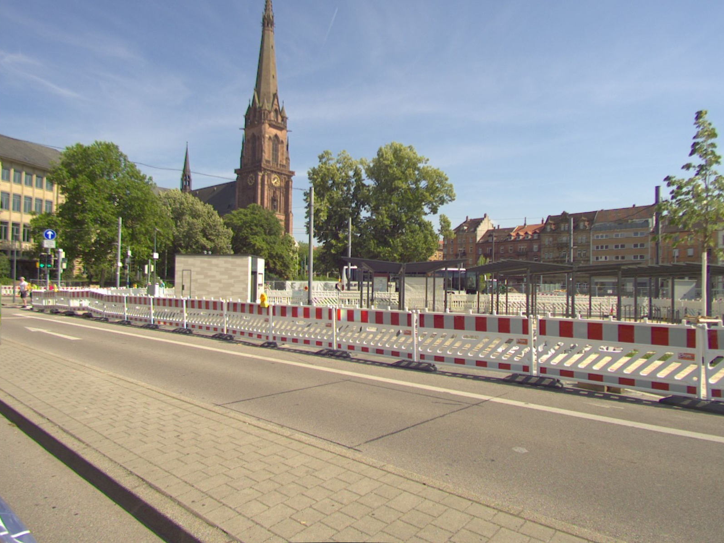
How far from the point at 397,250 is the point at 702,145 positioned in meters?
45.7

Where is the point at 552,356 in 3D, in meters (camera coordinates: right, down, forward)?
(4.12, 1.80, 10.01)

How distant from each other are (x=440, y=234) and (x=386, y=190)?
32.2ft

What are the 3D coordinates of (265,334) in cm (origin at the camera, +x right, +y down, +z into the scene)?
(-306, 193, 1417)

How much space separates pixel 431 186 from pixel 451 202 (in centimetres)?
409

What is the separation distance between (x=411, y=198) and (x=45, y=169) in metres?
60.0

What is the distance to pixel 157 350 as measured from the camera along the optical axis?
9.94m

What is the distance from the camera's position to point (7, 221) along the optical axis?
66448mm

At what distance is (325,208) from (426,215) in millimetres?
13575

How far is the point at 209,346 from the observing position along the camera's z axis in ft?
36.3

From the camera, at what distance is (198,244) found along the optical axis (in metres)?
70.2

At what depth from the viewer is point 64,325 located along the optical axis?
16299mm

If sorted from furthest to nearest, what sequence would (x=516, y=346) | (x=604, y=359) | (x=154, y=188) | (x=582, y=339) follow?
1. (x=154, y=188)
2. (x=516, y=346)
3. (x=604, y=359)
4. (x=582, y=339)

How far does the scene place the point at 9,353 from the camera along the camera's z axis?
27.0 feet

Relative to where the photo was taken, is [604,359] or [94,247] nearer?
[604,359]

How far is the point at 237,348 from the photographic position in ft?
36.5

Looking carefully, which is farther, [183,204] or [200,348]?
[183,204]

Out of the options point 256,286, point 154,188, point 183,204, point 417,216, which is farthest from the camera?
point 183,204

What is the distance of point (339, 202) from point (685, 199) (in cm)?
5160

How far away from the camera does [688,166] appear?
11.6m

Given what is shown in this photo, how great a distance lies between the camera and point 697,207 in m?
10.9

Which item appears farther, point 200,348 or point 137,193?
point 137,193

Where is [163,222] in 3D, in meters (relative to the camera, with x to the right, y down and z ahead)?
(-28.93, -6.92, 64.57)
